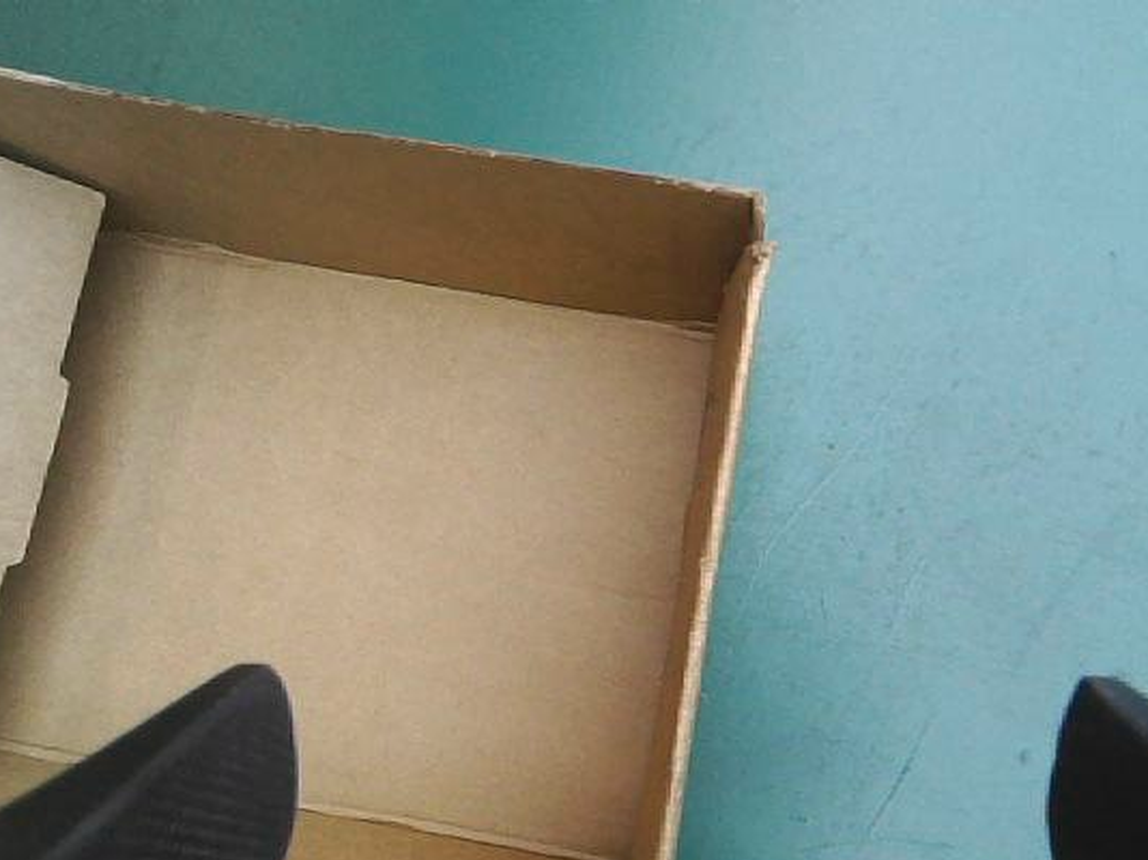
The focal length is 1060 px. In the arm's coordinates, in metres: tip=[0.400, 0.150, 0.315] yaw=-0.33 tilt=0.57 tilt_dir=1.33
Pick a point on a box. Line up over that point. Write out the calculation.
Box: at (396, 446)
Where the gripper would land: (698, 708)
Gap right in the image ≈ -0.103 m
Gap up in the image ≈ 0.083 m
Image right, in the arm's axes = (cos(yaw), sin(yaw)) = (cos(-0.33), sin(-0.33)) = (0.946, -0.324)
Image up, in the arm's axes = (-sin(yaw), cos(yaw)) = (0.324, 0.946)
Move = gap right · image right + gap up · image up = -0.103 · (0.946, -0.324) + 0.083 · (0.324, 0.946) = (-0.071, 0.112) m
New position = tip + move = (0.400, 0.150) + (-0.071, 0.112) = (0.329, 0.262) m
Length of the move = √((-0.071)² + 0.112²) = 0.133 m
Lined up to begin with (within 0.02 m)? 0.133 ≥ 0.02, so no
